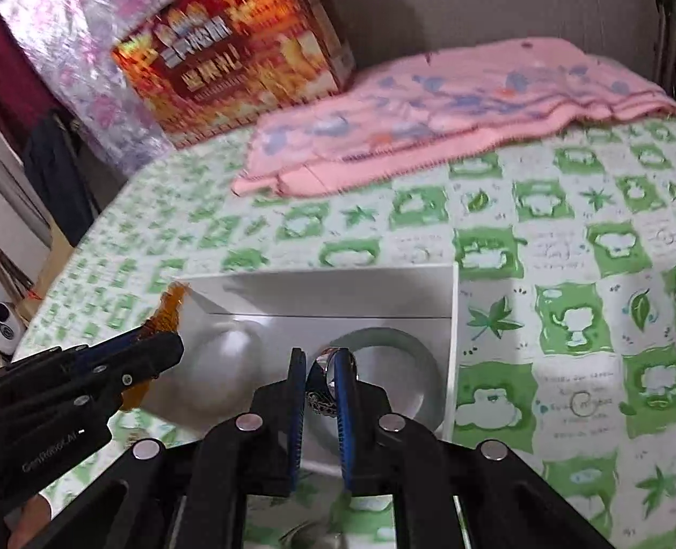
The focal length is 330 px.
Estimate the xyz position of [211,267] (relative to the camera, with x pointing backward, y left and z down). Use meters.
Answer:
(-0.276, 0.111, -0.006)

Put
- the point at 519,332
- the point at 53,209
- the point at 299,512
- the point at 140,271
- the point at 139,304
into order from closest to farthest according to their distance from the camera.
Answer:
1. the point at 299,512
2. the point at 519,332
3. the point at 139,304
4. the point at 140,271
5. the point at 53,209

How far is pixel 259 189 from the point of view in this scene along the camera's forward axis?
0.32 metres

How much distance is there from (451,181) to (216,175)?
1.002ft

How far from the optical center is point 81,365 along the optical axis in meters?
0.12

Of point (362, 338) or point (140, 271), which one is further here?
point (140, 271)

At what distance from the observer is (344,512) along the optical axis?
124 millimetres

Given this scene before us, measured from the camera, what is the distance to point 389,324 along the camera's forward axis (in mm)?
181

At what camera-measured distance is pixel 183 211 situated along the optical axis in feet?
1.21

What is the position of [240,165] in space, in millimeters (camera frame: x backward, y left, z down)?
(-395, 124, -141)

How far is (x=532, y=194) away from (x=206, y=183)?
37.5 centimetres

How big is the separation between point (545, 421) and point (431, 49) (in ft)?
2.10

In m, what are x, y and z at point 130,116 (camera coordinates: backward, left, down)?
(-0.676, 0.542, -0.424)

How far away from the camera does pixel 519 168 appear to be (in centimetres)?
22.5

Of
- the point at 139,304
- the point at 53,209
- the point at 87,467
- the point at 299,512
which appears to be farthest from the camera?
the point at 53,209

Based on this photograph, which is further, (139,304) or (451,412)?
(139,304)

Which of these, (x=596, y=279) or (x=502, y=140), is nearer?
(x=596, y=279)

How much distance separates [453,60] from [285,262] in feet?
1.42

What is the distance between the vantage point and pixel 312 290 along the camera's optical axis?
181 millimetres

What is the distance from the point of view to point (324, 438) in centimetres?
15.5

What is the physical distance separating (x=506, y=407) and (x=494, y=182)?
166 mm

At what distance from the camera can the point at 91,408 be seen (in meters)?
0.08

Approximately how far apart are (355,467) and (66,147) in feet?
3.53
